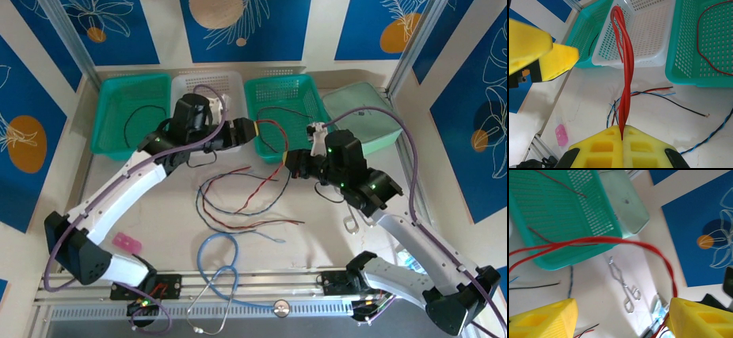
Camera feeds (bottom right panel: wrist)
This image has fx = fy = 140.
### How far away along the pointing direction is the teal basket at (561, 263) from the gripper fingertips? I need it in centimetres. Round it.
In the gripper's forward direction, the gap from the tips to the teal basket at (561, 263) measures 16 centimetres.

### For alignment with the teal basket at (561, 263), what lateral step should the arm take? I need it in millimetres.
Seen from the wrist camera, the teal basket at (561, 263) is offset from the fingertips by 120 millimetres to the left.

